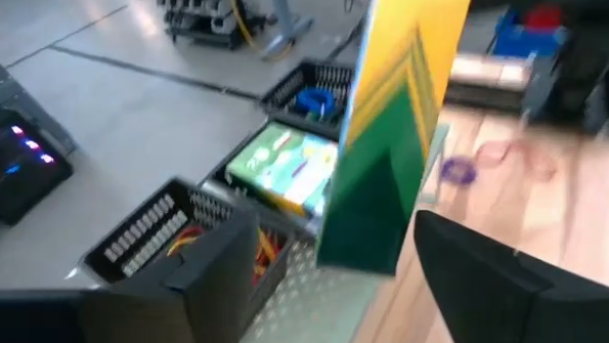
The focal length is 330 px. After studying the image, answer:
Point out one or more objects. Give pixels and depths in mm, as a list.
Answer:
- pale green perforated stand (316, 300): 276 mm
- green printed box (285, 172): 304 mm

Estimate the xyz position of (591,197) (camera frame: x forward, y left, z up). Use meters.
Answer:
(0.450, -0.398, -0.036)

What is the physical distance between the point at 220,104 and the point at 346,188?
7.876ft

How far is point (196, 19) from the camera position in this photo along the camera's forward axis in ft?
9.97

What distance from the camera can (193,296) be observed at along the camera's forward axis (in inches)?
2.42

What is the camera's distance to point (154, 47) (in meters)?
3.35

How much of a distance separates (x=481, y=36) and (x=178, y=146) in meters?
2.04

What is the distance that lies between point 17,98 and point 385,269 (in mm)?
2688

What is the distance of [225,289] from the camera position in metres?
0.08

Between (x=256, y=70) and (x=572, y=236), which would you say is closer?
(x=572, y=236)

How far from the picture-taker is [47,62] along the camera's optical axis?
3.67 meters

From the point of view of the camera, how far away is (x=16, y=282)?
1.63m

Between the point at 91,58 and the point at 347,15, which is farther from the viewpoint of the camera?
the point at 91,58

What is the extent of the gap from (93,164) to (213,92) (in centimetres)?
95.1

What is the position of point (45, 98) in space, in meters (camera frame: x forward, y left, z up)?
(3.049, 2.387, 0.670)

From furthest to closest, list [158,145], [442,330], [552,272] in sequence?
[158,145], [442,330], [552,272]

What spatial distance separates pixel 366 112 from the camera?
0.324 ft

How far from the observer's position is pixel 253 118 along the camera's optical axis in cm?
218.4
